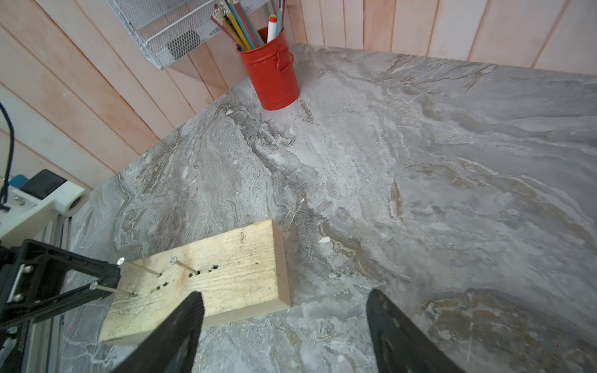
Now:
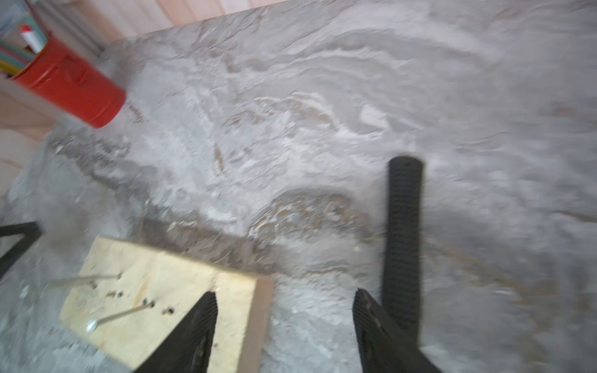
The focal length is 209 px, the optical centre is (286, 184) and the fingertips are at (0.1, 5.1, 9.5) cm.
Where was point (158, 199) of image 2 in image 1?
[315, 204]
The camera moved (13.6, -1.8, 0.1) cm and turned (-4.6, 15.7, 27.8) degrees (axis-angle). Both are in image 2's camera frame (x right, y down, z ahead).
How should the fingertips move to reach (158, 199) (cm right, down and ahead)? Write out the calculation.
Match in image 1: (315, 204)
Lens distortion: small
Corrected for the turn = (315, 204) rotated by (4.6, -15.7, -27.8) degrees = (262, 186)
Shift in x = 262 - 158 = 104 px
Pixels from centre = 262 - 286 = -24 px
Depth = (focal length × move right - pixels from centre × move ahead) / shift = (209 × 13.6 - (-24) × 0.1) / 104 = (2842.4 - (-2.4)) / 104 = 2844.8 / 104 = 27.4 cm
Right of the camera = (x - centre x) × depth / focal length = (158 - 286) × 27.4 / 209 = -16.8 cm
Down from the camera = (y - centre y) × depth / focal length = (199 - 184) × 27.4 / 209 = 2.0 cm
From the fingertips = (right, down, depth) - fingertips = (-16.8, 2.0, 27.4) - (0.1, 5.1, 9.5) = (-16.9, -3.1, 17.9) cm
Between the fingers? no
